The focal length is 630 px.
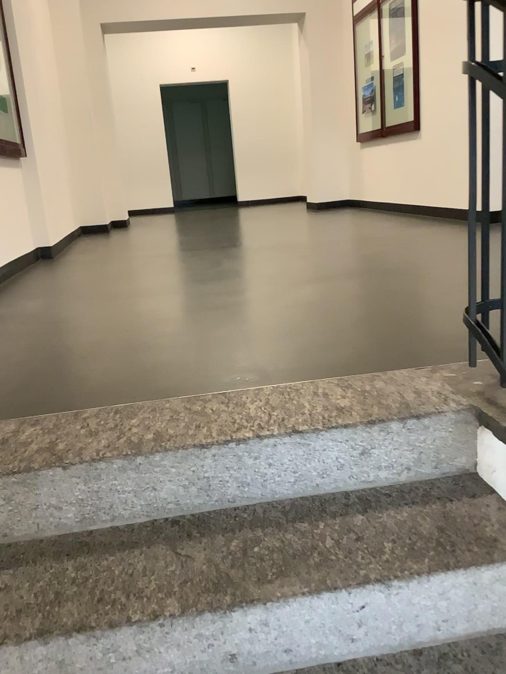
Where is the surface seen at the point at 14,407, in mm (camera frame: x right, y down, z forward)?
(-624, 185, 1644)

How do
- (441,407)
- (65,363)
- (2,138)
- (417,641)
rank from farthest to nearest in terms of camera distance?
1. (2,138)
2. (65,363)
3. (441,407)
4. (417,641)

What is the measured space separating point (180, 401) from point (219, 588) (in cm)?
53

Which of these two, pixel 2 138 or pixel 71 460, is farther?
pixel 2 138

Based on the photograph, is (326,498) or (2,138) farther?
(2,138)

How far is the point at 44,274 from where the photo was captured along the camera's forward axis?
416cm

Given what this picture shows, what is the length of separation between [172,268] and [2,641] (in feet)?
9.76

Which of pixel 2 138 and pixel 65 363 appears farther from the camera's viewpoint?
pixel 2 138

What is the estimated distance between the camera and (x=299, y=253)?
4.05m

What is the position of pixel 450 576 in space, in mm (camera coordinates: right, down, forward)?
(358, 434, 1141)

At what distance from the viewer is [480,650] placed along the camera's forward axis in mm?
1141

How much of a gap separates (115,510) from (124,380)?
0.50 meters

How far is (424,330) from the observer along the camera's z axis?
6.73 ft

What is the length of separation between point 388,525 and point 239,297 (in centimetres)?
171

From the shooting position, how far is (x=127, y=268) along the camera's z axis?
13.3 ft

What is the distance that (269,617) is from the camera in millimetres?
1112

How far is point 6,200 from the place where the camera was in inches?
159

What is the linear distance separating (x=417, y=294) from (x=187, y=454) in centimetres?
155

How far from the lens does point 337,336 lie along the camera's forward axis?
2.06m

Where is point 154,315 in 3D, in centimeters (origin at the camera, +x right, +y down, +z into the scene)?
(-41, -9, 260)

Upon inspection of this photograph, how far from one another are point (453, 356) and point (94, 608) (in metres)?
1.15

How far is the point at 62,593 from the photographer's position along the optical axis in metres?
1.13

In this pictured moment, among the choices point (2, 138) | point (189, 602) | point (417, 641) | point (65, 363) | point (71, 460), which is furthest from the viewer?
point (2, 138)
